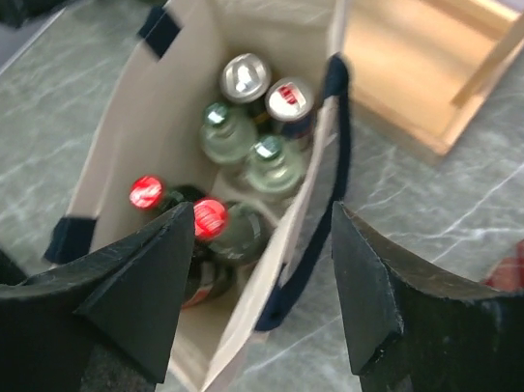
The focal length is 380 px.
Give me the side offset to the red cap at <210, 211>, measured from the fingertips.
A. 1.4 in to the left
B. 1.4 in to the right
A. 1.4 in to the left
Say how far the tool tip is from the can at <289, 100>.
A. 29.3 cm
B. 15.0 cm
A. 29.3 cm
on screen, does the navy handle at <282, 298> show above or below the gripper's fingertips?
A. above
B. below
B. below
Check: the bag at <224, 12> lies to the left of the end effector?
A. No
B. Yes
B. Yes
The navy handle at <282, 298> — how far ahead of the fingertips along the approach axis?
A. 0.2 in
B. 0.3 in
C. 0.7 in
C. 0.7 in
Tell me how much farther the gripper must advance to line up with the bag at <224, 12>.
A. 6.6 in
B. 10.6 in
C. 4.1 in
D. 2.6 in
B. 10.6 in
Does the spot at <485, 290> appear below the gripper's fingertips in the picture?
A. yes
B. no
A. yes
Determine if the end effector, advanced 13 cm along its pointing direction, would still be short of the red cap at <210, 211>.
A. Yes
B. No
B. No
